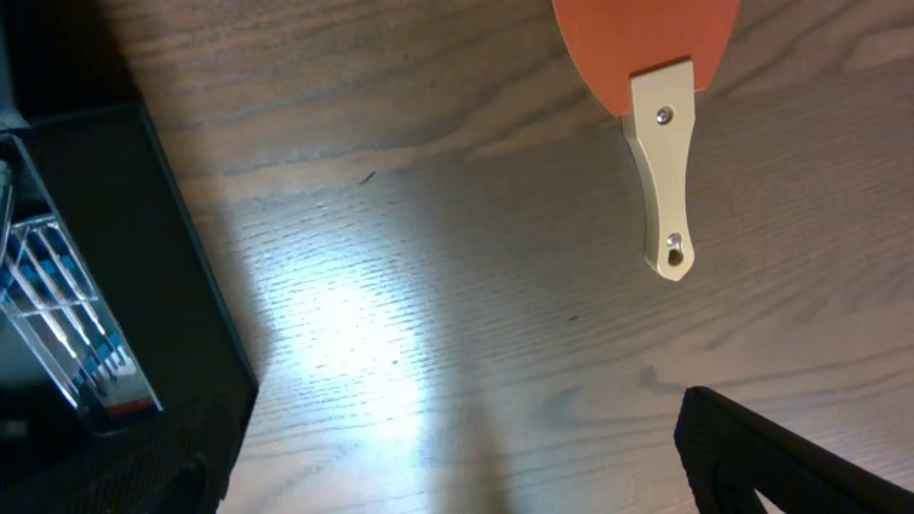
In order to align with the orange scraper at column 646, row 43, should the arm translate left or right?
Right, as far as I can tell.
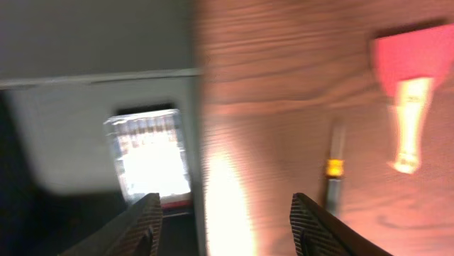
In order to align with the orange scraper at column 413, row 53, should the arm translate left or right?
Right, as far as I can tell.
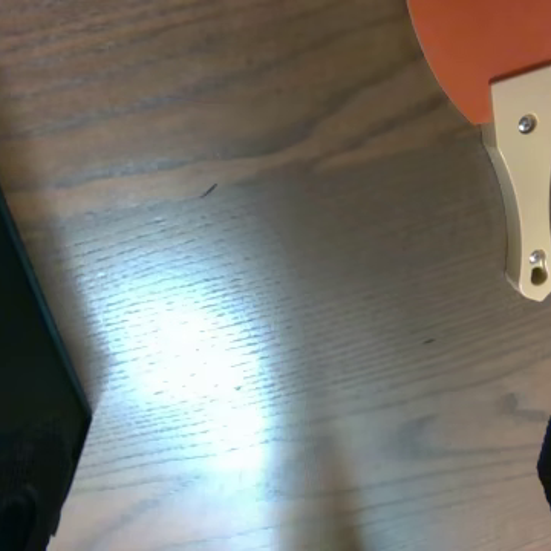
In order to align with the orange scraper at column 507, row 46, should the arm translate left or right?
Right, as far as I can tell.
